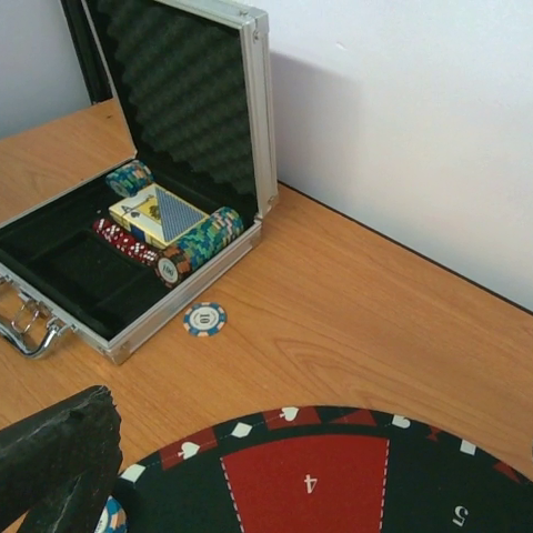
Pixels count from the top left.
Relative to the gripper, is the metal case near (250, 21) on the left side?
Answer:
Yes
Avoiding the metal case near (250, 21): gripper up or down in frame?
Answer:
Down
